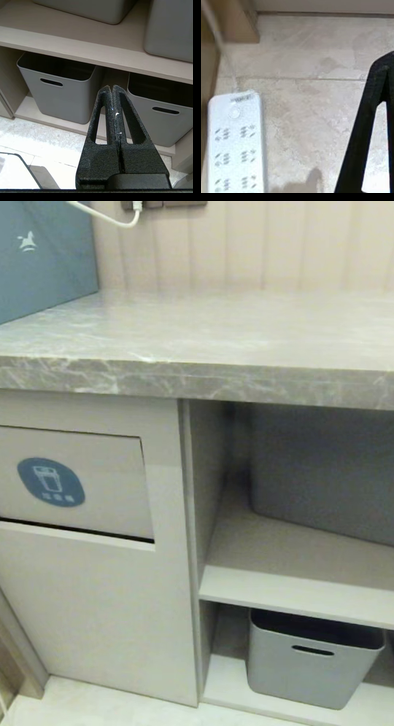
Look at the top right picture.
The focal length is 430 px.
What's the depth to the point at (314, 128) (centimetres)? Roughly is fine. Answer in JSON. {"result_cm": 78}
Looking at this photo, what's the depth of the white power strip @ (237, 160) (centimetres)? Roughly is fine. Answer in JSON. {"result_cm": 75}
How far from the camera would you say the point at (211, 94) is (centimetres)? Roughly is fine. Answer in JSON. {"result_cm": 85}
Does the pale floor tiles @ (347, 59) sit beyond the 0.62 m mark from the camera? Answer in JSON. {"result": true}
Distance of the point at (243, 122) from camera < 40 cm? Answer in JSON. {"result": false}
